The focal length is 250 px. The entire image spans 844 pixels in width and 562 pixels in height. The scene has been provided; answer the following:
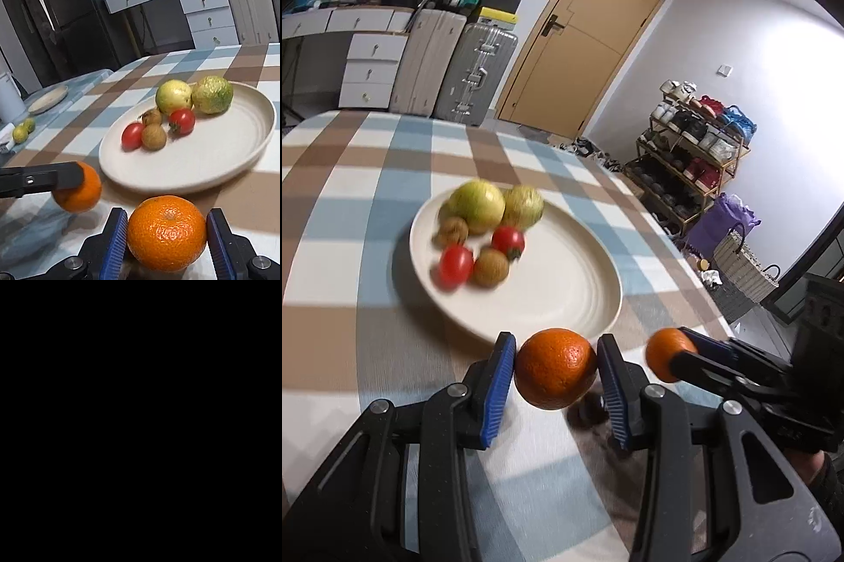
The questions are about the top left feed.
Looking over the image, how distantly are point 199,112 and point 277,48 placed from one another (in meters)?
0.309

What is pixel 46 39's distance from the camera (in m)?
2.681

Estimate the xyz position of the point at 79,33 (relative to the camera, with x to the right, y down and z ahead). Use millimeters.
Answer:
(-646, -1096, 2356)

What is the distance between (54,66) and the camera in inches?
114.56

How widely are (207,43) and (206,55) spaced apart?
4.996ft

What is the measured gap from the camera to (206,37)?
1865 millimetres

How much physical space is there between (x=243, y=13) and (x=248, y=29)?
0.128 meters

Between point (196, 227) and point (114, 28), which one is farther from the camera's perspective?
point (114, 28)

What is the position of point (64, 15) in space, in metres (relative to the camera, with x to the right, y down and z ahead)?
(-0.814, -1.301, 2.290)

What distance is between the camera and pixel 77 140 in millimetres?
424

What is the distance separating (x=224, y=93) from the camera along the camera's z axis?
11.62 inches

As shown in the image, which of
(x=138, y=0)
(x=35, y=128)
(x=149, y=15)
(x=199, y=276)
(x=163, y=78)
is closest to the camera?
(x=199, y=276)

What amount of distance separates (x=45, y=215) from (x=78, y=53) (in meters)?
2.561

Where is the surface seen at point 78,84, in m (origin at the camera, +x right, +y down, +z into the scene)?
(-0.303, -0.273, 1.176)

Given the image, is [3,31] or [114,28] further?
[3,31]

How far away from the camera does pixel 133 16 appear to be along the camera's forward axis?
7.633 ft

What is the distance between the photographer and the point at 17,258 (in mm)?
239

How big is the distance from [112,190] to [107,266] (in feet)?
0.652

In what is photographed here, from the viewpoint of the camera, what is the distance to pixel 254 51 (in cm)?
48.6

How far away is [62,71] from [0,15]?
1.357 m

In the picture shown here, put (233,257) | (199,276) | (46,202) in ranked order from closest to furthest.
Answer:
(233,257) → (199,276) → (46,202)

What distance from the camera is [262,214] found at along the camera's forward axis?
17.8 cm

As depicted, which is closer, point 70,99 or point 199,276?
point 199,276
